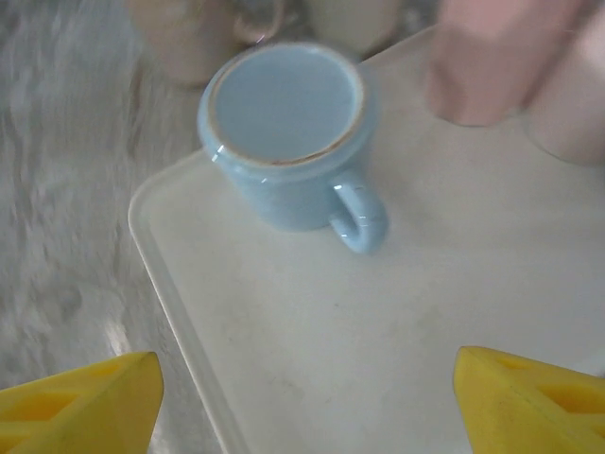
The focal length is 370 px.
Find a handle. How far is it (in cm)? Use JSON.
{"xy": [362, 224], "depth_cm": 19.7}
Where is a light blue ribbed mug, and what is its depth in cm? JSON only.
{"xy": [288, 113], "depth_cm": 20.4}
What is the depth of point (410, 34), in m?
0.336
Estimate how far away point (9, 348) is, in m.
0.257
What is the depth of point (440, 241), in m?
0.252
